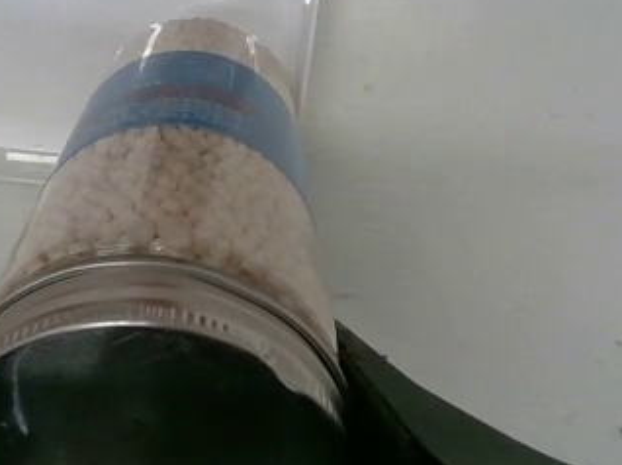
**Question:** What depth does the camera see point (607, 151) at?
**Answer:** Maybe 292 mm.

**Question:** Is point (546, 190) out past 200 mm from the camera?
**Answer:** Yes

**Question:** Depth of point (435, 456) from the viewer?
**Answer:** Maybe 85 mm.

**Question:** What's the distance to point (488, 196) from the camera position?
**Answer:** 296 mm.

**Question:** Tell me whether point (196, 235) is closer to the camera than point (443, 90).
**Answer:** Yes

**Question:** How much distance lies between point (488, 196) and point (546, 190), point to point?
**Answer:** Around 21 mm.

